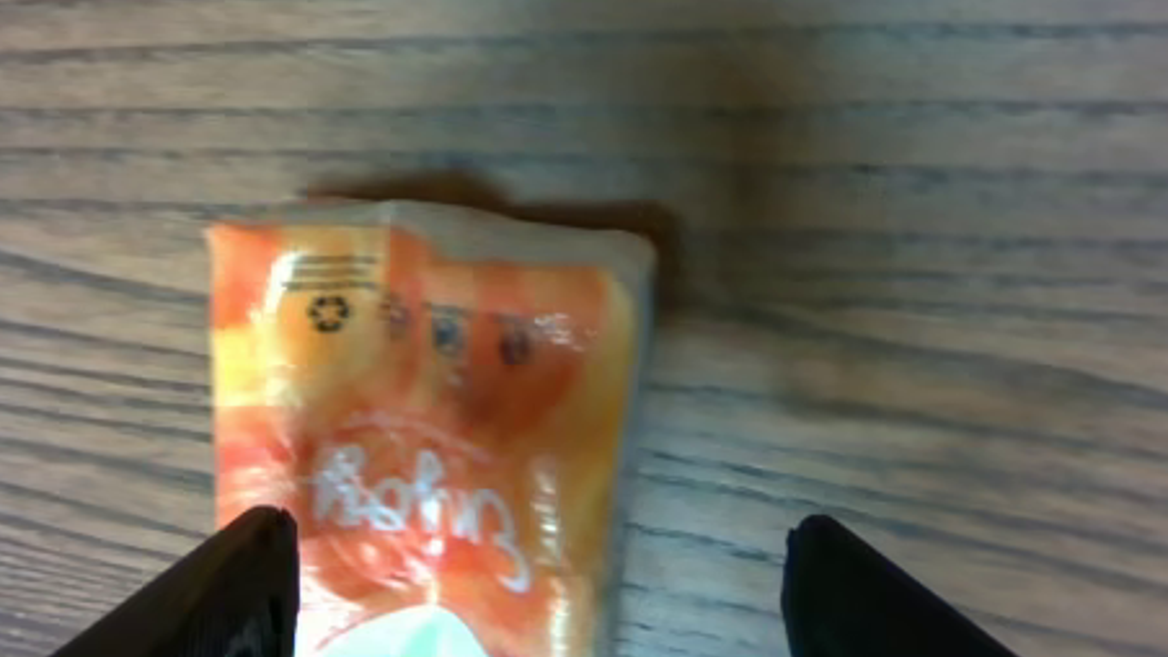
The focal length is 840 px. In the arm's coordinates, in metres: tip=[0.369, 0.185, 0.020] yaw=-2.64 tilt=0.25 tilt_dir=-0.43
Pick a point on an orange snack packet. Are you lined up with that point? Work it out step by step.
Orange snack packet: at (432, 327)
Where the gripper would land: (550, 542)
Offset right in the picture: about -0.013 m
Offset up in the picture: about 0.026 m
Picture right, in the arm's axes = (cos(yaw), sin(yaw)) = (cos(-2.64), sin(-2.64)) = (-0.877, -0.481)
Picture up, in the arm's axes = (-sin(yaw), cos(yaw)) = (0.481, -0.877)
Move = offset right * picture right + offset up * picture up = -0.013 * (-0.877, -0.481) + 0.026 * (0.481, -0.877) = (0.024, -0.017) m
New position = tip + move = (0.369, 0.185) + (0.024, -0.017) = (0.393, 0.168) m
Distance to move = sqrt(0.024^2 + (-0.017)^2) = 0.029 m
Lined up (within 0.02 m)? 0.029 >= 0.02, so no
